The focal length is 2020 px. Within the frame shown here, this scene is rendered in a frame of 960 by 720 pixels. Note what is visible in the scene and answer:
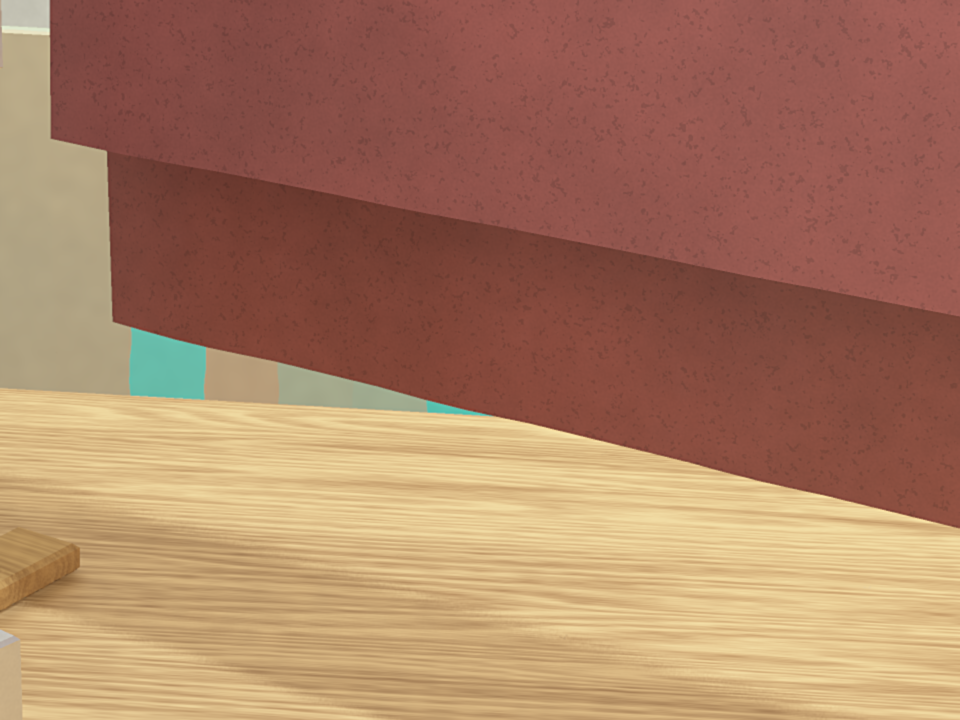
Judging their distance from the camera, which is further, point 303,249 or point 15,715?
point 303,249

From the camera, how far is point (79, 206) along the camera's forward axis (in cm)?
114.1

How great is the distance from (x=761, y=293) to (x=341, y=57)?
0.13m

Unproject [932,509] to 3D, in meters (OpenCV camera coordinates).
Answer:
(0.116, 0.038, 0.515)

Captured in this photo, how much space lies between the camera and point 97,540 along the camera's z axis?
790mm

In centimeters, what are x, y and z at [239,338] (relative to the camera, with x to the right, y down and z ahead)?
(-7.3, -0.7, 61.0)

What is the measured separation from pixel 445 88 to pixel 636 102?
54 millimetres

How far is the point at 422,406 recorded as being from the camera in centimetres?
117.4

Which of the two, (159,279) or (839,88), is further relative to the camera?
(159,279)

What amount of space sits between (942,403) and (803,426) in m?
0.04

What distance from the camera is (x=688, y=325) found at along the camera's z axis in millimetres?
534

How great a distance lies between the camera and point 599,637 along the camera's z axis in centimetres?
73.2

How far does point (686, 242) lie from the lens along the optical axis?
49.9 cm

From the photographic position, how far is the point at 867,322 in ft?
1.67

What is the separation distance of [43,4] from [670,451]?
3.00 m

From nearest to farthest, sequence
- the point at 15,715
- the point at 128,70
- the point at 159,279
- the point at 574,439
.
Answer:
the point at 15,715 < the point at 128,70 < the point at 159,279 < the point at 574,439

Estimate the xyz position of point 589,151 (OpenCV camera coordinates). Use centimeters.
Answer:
(2.7, -5.2, 50.6)

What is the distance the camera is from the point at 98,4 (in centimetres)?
56.9

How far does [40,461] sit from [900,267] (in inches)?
19.17

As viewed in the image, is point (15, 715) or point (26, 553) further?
point (26, 553)

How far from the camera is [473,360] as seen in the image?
1.869ft

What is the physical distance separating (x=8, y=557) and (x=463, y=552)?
0.17 metres

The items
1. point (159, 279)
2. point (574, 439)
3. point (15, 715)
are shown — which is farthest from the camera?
point (574, 439)
